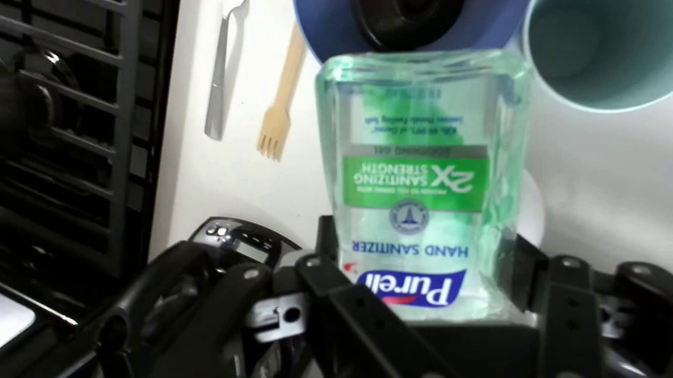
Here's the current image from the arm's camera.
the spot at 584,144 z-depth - 0.321 meters
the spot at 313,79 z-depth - 0.378 meters
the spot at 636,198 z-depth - 0.321 meters
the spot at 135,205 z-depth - 0.476 meters
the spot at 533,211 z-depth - 0.324 meters
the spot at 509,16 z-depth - 0.279 meters
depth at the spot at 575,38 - 0.299 meters
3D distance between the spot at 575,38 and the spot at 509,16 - 0.064 meters
